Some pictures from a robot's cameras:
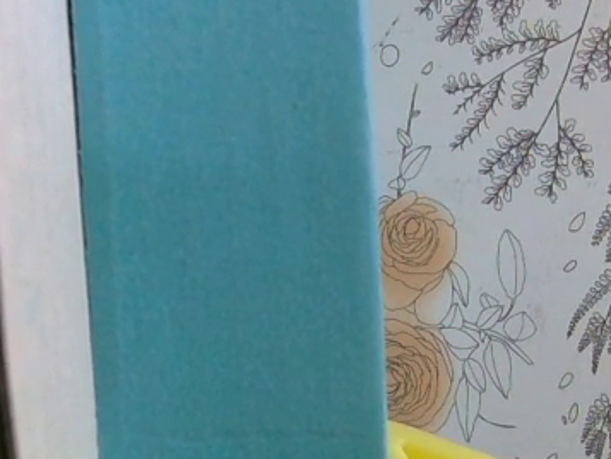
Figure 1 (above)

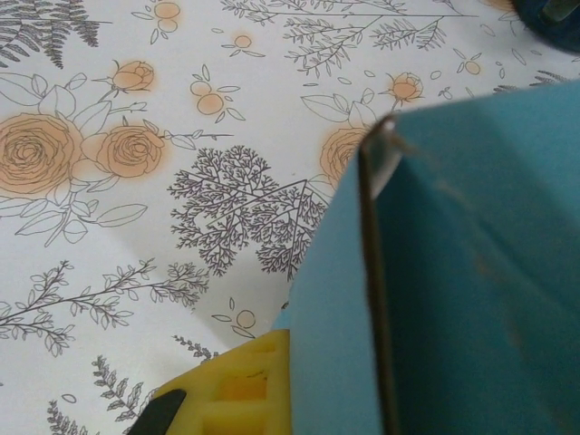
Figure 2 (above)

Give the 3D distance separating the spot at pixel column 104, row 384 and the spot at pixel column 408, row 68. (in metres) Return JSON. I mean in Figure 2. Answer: {"result_m": 0.209}
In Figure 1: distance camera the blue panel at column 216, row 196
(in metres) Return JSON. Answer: {"result_m": 0.058}
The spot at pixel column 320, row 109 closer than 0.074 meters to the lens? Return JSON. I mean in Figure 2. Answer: {"result": false}
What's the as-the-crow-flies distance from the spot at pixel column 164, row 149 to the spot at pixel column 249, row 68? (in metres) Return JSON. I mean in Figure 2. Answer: {"result_m": 0.062}
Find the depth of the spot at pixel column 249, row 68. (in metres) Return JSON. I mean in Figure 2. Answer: {"result_m": 0.181}
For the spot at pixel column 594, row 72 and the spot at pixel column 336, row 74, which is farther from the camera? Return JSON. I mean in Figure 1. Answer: {"result": "spot at pixel column 594, row 72"}
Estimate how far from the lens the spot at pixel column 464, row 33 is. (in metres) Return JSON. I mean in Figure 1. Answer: {"result_m": 0.199}
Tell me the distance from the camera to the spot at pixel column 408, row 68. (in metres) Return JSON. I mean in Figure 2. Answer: {"result_m": 0.196}
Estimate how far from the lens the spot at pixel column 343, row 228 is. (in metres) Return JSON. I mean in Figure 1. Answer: {"result_m": 0.061}
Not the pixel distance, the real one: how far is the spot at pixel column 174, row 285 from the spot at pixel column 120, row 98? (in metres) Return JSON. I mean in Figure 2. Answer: {"result_m": 0.093}
